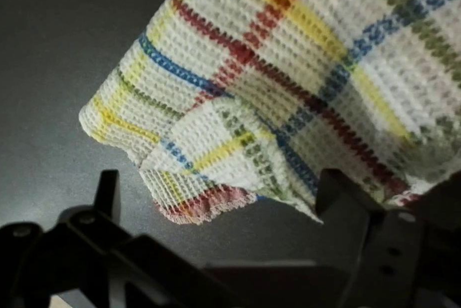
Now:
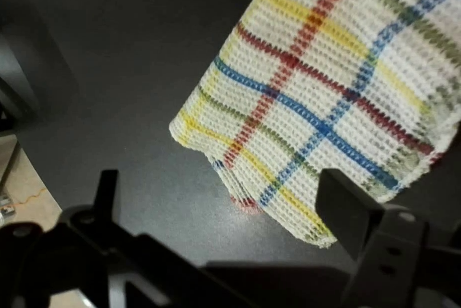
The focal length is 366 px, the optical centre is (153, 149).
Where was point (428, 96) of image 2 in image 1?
[421, 128]
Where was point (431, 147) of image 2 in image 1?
[406, 186]
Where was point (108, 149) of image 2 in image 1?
[5, 126]
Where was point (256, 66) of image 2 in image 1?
[196, 55]
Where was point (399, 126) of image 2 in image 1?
[371, 152]
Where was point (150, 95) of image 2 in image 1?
[56, 67]
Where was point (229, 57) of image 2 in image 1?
[161, 39]
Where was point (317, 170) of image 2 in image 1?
[260, 186]
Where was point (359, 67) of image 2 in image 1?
[331, 70]
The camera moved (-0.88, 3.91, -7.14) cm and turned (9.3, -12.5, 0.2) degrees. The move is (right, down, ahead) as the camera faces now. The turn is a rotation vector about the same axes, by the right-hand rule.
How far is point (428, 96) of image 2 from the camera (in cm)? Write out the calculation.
Match in image 1: (421, 128)
Lens distortion: small
Without the rotation = (421, 128) rotated by (-9.3, 12.5, -0.2) degrees = (571, 188)
Shift in x = 571 - 428 = 143 px
Pixels from centre = 571 - 153 = 418 px
Depth = (focal length × move right - pixels from centre × move ahead) / shift = (366 × (-0.88) - 418 × (-7.14)) / 143 = (-322.08 - (-2984.52)) / 143 = 2662.44 / 143 = 18.6 cm
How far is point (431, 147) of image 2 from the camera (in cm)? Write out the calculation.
Match in image 1: (406, 186)
Lens distortion: small
Without the rotation = (406, 186) rotated by (-9.3, 12.5, -0.2) degrees = (561, 261)
Shift in x = 561 - 431 = 130 px
Pixels from centre = 561 - 153 = 408 px
Depth = (focal length × move right - pixels from centre × move ahead) / shift = (366 × (-0.88) - 408 × (-7.14)) / 130 = (-322.08 - (-2913.12)) / 130 = 2591.04 / 130 = 19.9 cm
